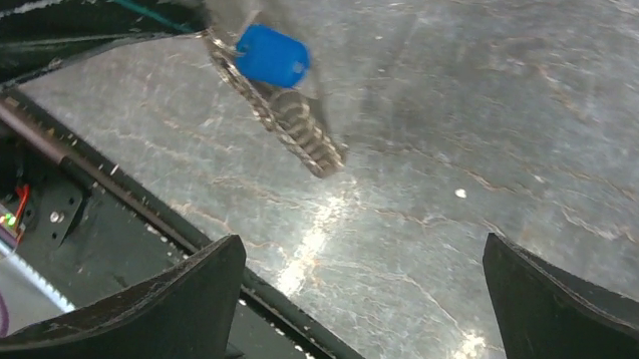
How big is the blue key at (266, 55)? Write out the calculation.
Real size ≈ 2.7 cm
Edge pixels: (238, 43), (305, 74)
Apparent size = √((305 − 238)² + (74 − 43)²) = 74 px
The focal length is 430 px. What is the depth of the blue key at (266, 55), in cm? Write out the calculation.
Distance from the camera = focal length × real size / apparent size = 430 × 2.7 / 74 = 15.7 cm
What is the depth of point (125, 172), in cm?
40.7
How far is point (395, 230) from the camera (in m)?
0.334
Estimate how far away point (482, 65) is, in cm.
31.5
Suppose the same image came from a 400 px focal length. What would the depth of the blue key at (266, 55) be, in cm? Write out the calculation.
Distance from the camera = focal length × real size / apparent size = 400 × 2.7 / 74 = 14.6 cm
